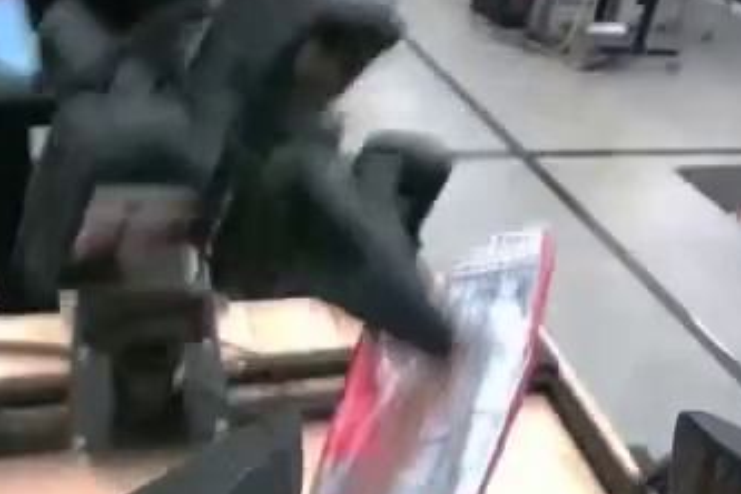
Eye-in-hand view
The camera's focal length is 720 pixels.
Tell me the sideways offset of the point located at (x=423, y=450) relative to the end effector.

The TCP must translate sideways to align with the point located at (x=423, y=450), by 0.9 cm left.

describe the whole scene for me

a dark robotic arm fills the left side, with its tip against a flat red and whitish item that looks like a package. below it is a light wooden surface with raised edges, and behind that is a gray floor with dark lines and some furniture or equipment at the top. the picture is quite blurry.

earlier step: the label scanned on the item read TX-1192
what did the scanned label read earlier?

the label read TX-1192.

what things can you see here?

dark robot arm, red-edged flat package, wooden surface, gray floor

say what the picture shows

a blurry shot of a dark mechanical arm reaching toward a flat, red-edged item over a light wooden surface.

Before grasping, in my camera's picture, do I need to go up or down to point straight at the point located at (x=423, y=450)?

In my own camera frame, to point at the point located at (x=423, y=450) I have to go down.

